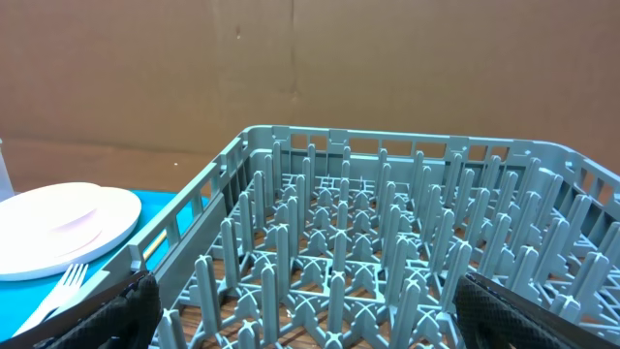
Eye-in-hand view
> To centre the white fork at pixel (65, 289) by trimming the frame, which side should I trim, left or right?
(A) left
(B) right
B
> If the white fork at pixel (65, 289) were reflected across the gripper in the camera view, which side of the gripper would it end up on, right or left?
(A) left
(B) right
B
